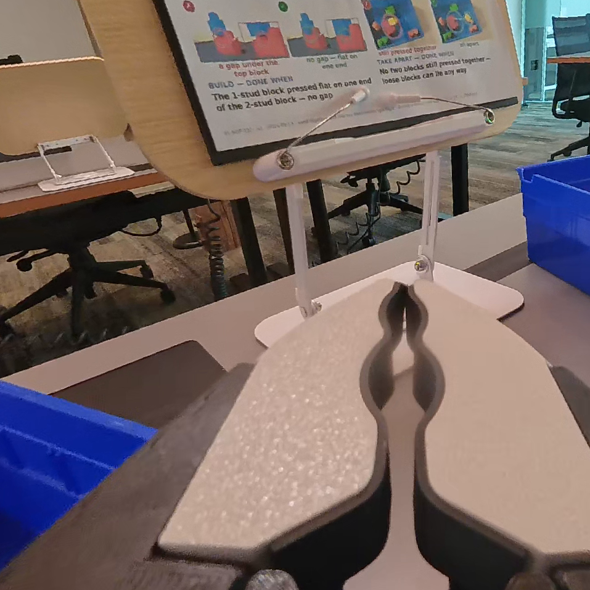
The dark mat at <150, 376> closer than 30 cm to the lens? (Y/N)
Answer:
N.
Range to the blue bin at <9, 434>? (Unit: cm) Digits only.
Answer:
28.4
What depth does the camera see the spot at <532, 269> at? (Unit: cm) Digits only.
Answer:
50.1
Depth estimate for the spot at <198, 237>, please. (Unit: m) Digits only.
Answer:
3.101
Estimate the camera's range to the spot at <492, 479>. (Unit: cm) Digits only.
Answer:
6.7
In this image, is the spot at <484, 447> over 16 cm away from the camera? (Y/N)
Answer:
N.
